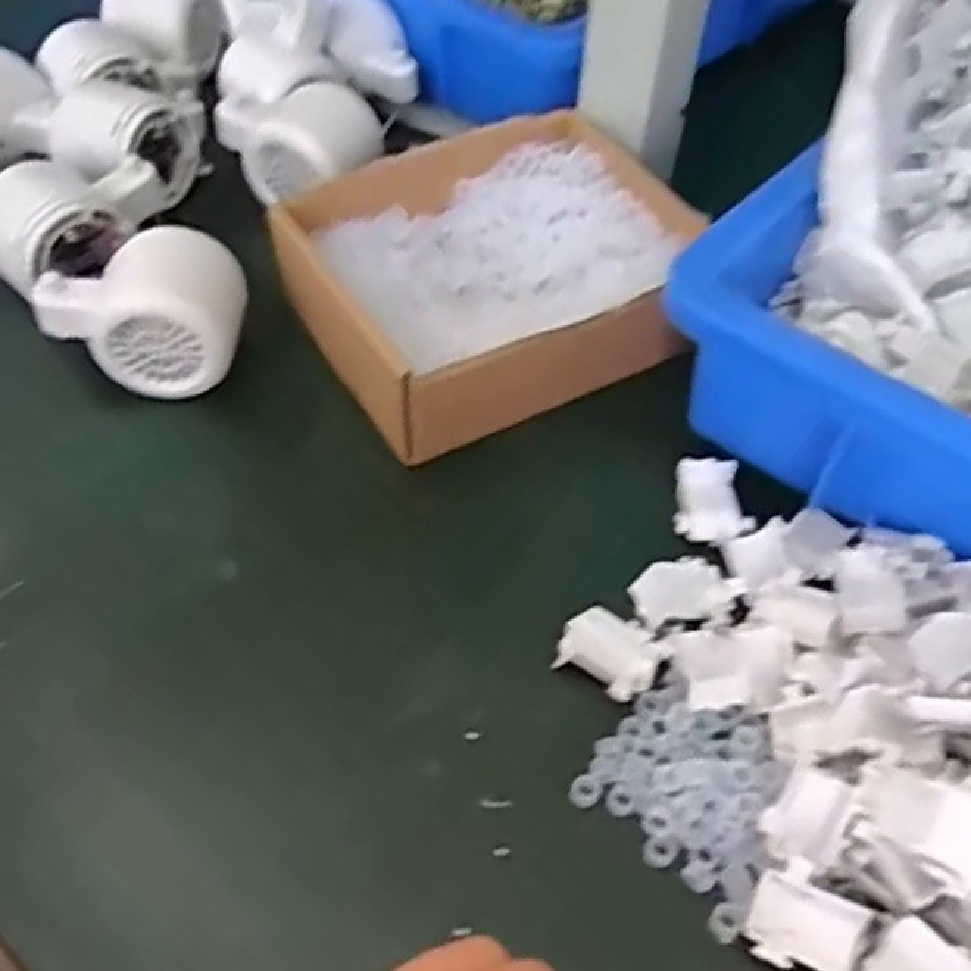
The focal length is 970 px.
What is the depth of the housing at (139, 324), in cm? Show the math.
Edge pixels: (30, 305), (246, 305)
Physical size ≈ 9.3 cm
Size in pixels = 246 − 30 = 216 px
Distance from the camera = focal length × physical size / size in pixels = 970 × 9.3 / 216 = 41.8 cm
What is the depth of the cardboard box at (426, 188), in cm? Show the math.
Edge pixels: (334, 373), (706, 217)
Physical size ≈ 18.6 cm
Size in pixels = √((706 − 334)² + (373 − 217)²) = 403 px
Distance from the camera = focal length × physical size / size in pixels = 970 × 18.6 / 403 = 44.8 cm
